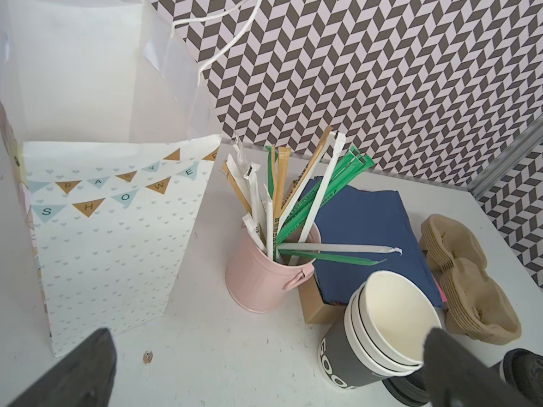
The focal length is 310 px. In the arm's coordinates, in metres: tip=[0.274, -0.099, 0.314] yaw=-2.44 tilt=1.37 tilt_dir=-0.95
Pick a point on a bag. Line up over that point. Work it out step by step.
Bag: pixel (98, 152)
Going straight down, the gripper lands: below the image
Error right in the image ≈ -0.079 m
Error up in the image ≈ 0.092 m
Image right, in the arm's axes = (cos(yaw), sin(yaw)) = (cos(-2.44), sin(-2.44)) = (-0.764, -0.645)
Image up, in the arm's axes = (-sin(yaw), cos(yaw)) = (0.645, -0.764)
Move = error right · image right + error up · image up = -0.079 · (-0.764, -0.645) + 0.092 · (0.645, -0.764) = (0.120, -0.019) m
Target = tip + move = (0.274, -0.099) + (0.120, -0.019) = (0.394, -0.118) m
Length of the move = √(0.120² + (-0.019)²) = 0.121 m
Lined up before the move (within 0.02 m)? 0.121 ≥ 0.02, so no
